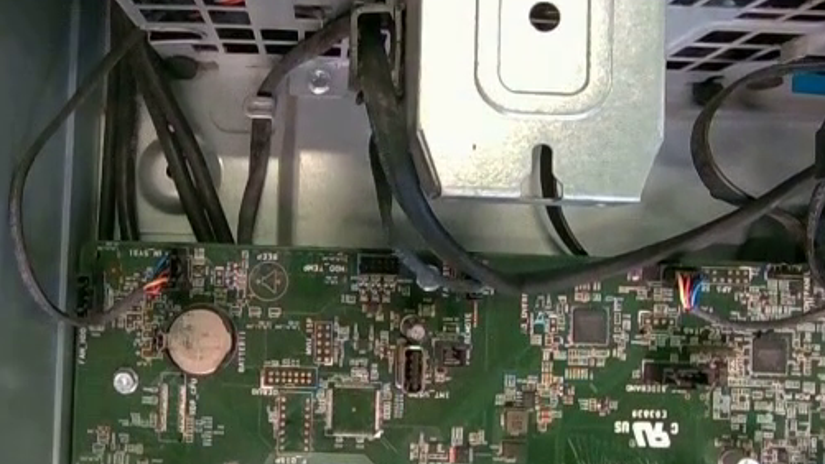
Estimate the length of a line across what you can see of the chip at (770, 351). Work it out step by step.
Actual size ≈ 1.3 cm
Edge pixels: (770, 333), (770, 374)
Size in pixels = 374 − 333 = 41 px
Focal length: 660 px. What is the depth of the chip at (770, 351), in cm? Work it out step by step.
Distance from the camera = focal length × actual size / size in pixels = 660 × 1.3 / 41 = 20.9 cm
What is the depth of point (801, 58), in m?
0.191
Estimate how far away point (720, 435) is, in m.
0.206
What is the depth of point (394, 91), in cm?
13.9
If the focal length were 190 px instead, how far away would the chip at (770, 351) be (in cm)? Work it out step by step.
Distance from the camera = focal length × actual size / size in pixels = 190 × 1.3 / 41 = 6.0 cm
